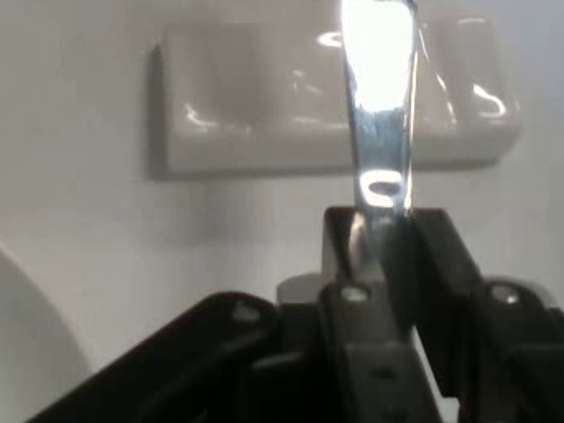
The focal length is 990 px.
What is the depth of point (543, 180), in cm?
30.7
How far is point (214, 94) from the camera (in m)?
0.282
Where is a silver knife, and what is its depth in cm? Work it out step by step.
Position in the image: (380, 32)
Edges: (341, 3), (413, 3)
Apparent size = 413 - 341 = 72 px
Physical size: about 1.4 cm
Depth = focal length * physical size / apparent size = 990 * 1.4 / 72 = 19.2 cm
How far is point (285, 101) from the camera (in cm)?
28.3
